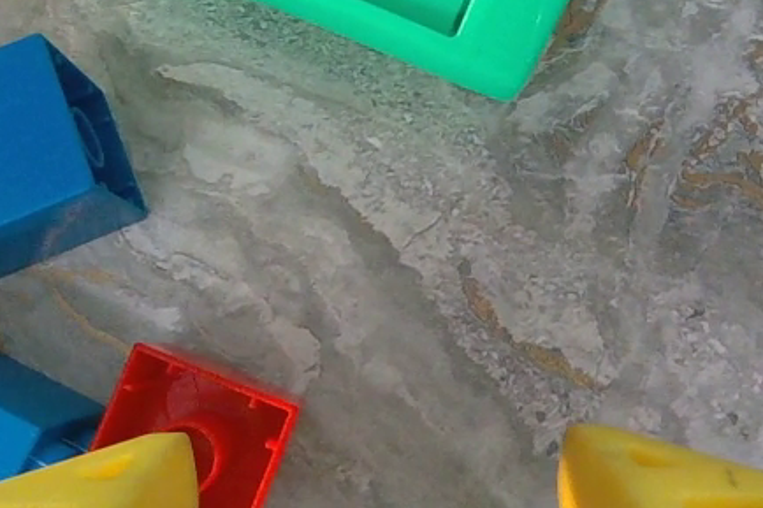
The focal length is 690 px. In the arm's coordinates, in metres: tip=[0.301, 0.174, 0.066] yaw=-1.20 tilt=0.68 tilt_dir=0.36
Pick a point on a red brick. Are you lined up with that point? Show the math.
Red brick: at (220, 422)
Where the gripper would land if lowered straight down: (375, 430)
Offset right in the picture ≈ -0.029 m
Offset up in the picture ≈ 0.004 m
Picture right, in the arm's axes = (cos(yaw), sin(yaw)) = (cos(-1.20), sin(-1.20)) = (0.362, -0.932)
Picture up, in the arm's axes = (-sin(yaw), cos(yaw)) = (0.932, 0.362)
Move = offset right × picture right + offset up × picture up = -0.029 × (0.362, -0.932) + 0.004 × (0.932, 0.362) = (-0.007, 0.028) m
Goal = tip + move = (0.301, 0.174) + (-0.007, 0.028) = (0.294, 0.202) m
Length of the move = √((-0.007)² + 0.028²) = 0.029 m
Lined up (within 0.02 m)? 0.029 ≥ 0.02, so no
